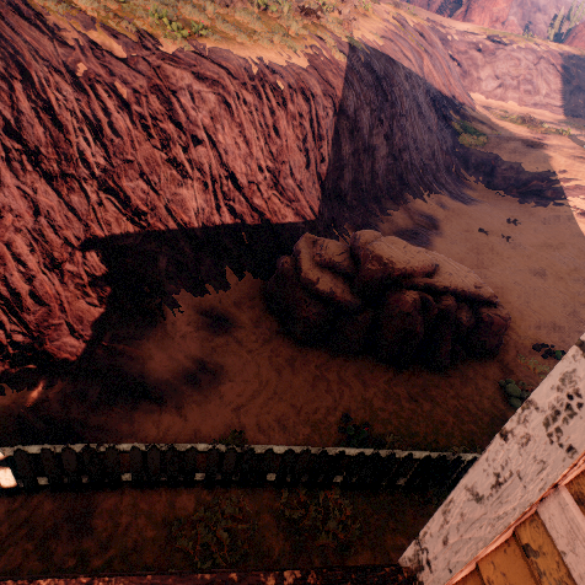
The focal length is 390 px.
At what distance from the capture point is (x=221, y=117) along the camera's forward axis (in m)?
9.38

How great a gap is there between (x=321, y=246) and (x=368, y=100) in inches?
320

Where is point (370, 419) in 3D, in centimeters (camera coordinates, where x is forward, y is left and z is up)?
(726, -140, -229)

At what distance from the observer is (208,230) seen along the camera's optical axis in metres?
9.40

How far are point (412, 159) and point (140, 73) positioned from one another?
12.0 metres

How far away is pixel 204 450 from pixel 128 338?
10.4ft

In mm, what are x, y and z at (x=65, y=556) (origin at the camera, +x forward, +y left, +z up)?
(4785, 2717, -3137)

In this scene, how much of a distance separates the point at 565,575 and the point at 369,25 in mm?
22599

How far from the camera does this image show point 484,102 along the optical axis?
110 feet

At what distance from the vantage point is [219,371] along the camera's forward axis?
7.47 meters

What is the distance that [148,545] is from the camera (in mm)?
5062

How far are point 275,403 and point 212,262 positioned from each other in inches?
153

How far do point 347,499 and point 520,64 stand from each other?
42452 millimetres

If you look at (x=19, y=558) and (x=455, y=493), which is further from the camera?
(x=19, y=558)

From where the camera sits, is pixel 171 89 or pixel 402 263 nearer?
pixel 402 263

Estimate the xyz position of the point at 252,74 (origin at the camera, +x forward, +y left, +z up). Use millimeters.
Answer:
(9957, 1048, 5683)

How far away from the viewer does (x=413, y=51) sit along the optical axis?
20.4 m

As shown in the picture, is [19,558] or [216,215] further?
[216,215]

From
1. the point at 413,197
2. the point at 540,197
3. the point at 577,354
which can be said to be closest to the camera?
the point at 577,354

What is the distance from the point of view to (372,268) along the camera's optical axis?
800 centimetres

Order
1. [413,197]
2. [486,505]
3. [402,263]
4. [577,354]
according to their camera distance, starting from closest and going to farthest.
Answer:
[577,354] < [486,505] < [402,263] < [413,197]

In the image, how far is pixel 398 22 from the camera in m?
22.2

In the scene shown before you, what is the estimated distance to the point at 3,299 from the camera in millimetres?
6423
